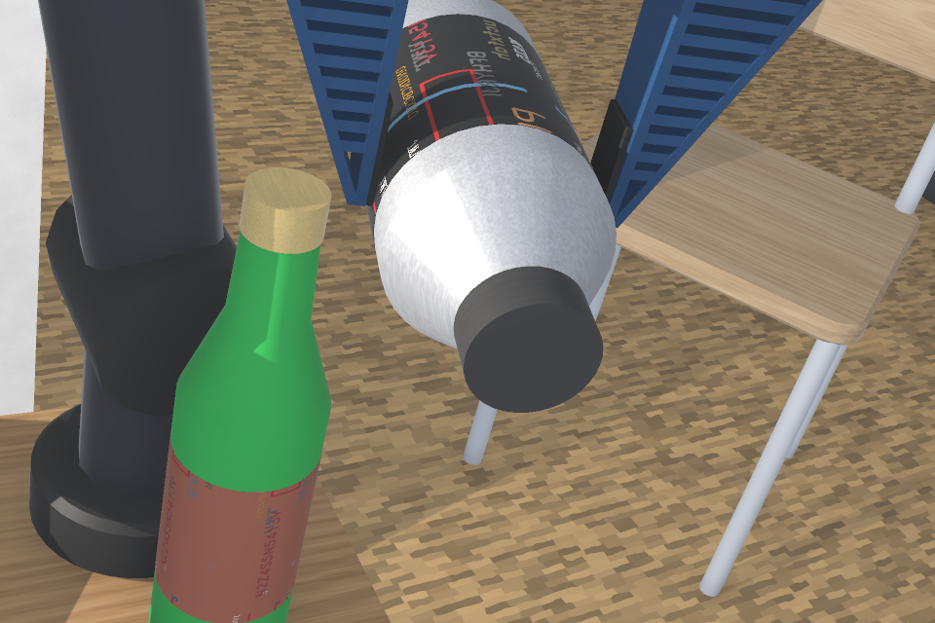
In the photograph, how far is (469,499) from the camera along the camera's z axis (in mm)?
1703

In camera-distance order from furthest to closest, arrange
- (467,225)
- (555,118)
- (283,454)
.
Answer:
(283,454), (555,118), (467,225)

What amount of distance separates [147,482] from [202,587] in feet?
0.260

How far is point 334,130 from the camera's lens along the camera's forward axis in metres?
0.274

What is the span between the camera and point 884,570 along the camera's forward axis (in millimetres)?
1778

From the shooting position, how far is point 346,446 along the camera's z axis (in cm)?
173.7

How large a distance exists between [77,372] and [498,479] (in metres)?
0.620

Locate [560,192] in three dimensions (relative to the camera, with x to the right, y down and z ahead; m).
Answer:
(0.020, -0.026, 0.268)

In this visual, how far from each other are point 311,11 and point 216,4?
2.826 meters

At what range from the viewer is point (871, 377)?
87.04 inches

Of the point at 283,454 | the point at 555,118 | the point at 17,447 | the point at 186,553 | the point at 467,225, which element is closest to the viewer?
the point at 467,225

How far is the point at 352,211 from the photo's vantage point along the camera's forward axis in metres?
2.278

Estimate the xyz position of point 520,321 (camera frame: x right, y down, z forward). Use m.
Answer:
(0.011, 0.002, 0.248)

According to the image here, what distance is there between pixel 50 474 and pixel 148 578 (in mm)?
66

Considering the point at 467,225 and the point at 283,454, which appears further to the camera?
the point at 283,454

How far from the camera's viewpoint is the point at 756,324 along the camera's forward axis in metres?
2.272

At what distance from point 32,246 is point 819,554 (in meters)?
1.260

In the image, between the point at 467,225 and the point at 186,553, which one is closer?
the point at 467,225

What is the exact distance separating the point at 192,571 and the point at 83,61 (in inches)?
8.01

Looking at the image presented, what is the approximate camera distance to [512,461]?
1.791 meters

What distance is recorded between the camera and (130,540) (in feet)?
1.784

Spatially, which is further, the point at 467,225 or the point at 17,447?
the point at 17,447

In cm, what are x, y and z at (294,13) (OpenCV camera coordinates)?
(-3.6, -6.2, 25.3)
